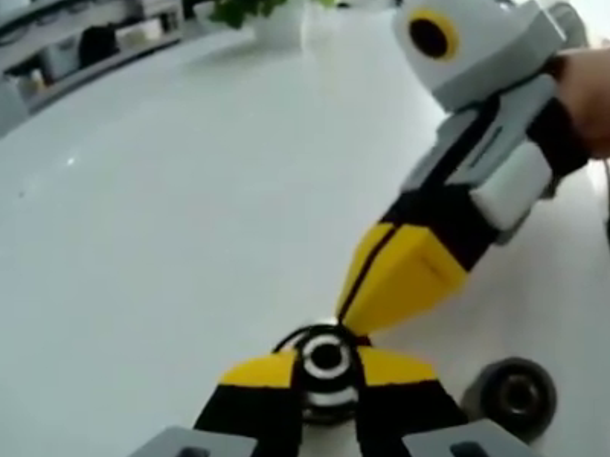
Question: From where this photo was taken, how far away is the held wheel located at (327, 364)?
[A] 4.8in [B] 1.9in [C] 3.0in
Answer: [A] 4.8in

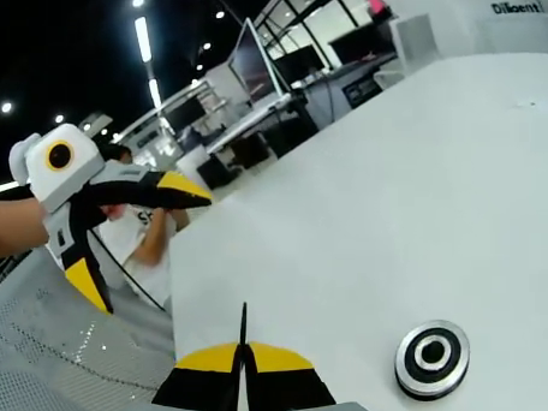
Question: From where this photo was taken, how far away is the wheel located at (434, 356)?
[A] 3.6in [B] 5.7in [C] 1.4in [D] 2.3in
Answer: [A] 3.6in

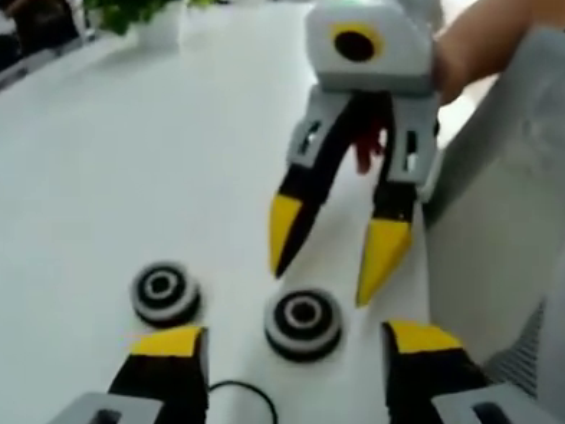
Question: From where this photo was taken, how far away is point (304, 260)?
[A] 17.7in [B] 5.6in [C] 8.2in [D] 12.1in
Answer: [C] 8.2in

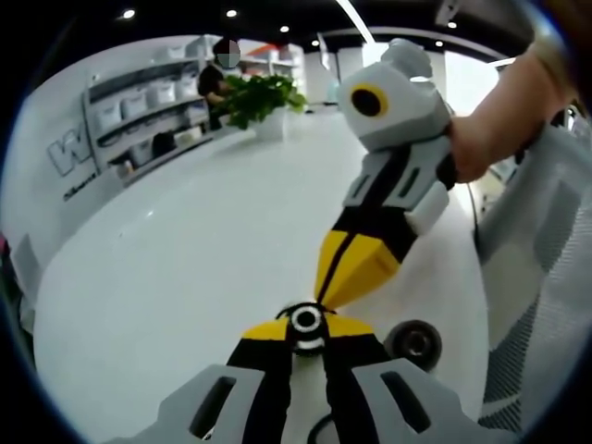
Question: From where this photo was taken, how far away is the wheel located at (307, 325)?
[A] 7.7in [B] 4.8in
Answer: [B] 4.8in

